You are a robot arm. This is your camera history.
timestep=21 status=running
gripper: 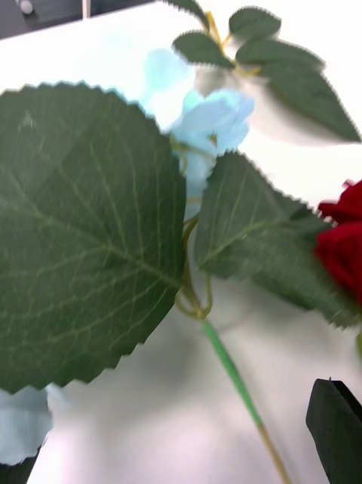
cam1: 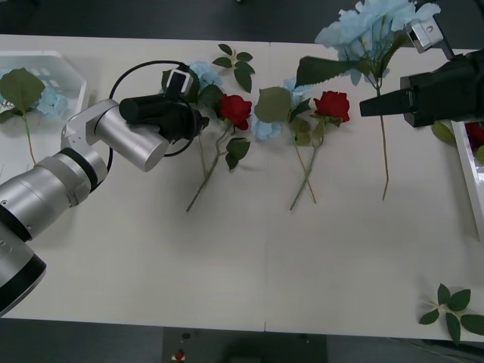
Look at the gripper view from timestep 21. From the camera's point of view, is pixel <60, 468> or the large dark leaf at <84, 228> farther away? pixel <60, 468>
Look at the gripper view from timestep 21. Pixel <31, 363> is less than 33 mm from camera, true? no
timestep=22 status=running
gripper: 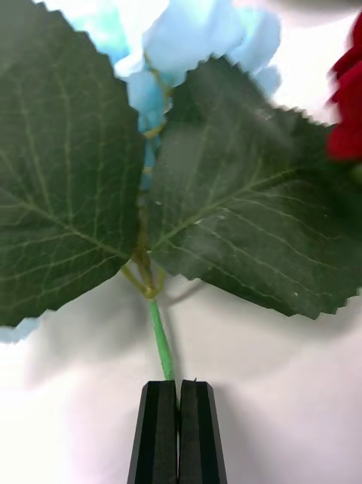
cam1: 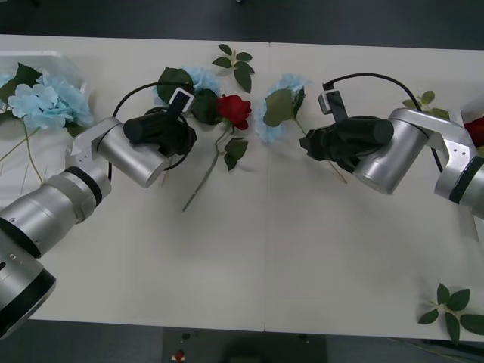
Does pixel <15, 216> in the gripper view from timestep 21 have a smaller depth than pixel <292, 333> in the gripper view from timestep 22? yes
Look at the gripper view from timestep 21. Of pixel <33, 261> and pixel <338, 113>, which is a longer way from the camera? pixel <338, 113>
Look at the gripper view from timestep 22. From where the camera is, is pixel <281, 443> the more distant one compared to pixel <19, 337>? no
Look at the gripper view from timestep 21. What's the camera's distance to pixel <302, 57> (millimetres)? 194
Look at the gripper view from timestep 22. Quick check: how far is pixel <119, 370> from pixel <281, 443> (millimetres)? 62
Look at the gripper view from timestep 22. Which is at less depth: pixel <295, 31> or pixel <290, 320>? pixel <290, 320>
